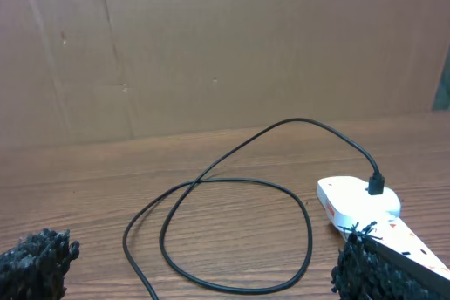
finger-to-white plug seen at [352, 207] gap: 0.254 m.
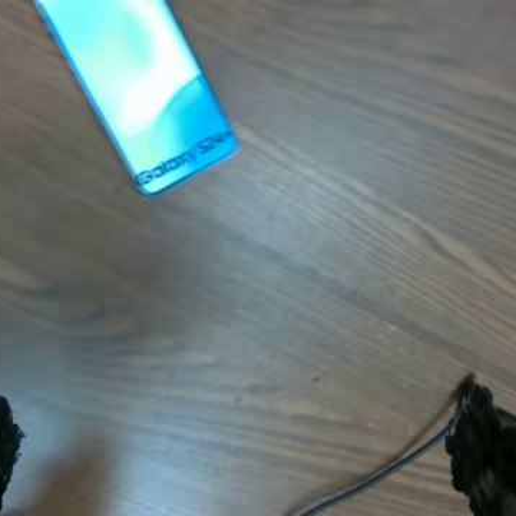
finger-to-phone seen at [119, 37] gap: 0.284 m.
